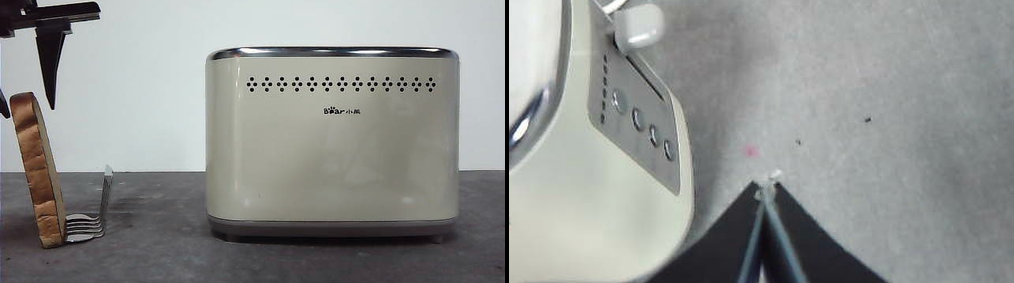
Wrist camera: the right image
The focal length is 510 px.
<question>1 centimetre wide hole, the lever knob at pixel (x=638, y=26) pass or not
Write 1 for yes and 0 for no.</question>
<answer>0</answer>
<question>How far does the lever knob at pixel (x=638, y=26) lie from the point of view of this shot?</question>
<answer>11.0 inches.</answer>
